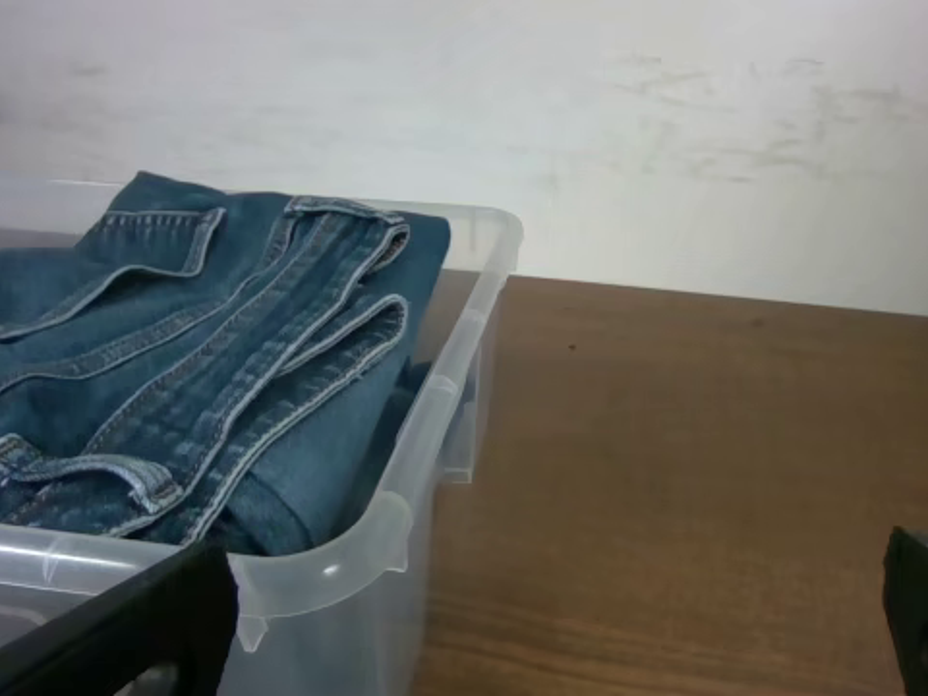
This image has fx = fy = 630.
How far does the hand have to reach forward to get level with the container @ (333, 600)? Roughly is fine. Approx. 0.03 meters.
Please estimate how far the blue garment @ (132, 350) lies ahead of the gripper tips along its pointing axis. Roughly is fine. Close to 0.16 meters.
Do I correct left or right to get aligned with the blue garment @ (132, 350)? Going by the photo, left.
How far is the container @ (333, 600) laterally from where the fingertips are? Roughly is fine. Something like 0.04 meters to the left.
I want to point straight at the container @ (333, 600). In my camera view, up or down? Camera frame says down.
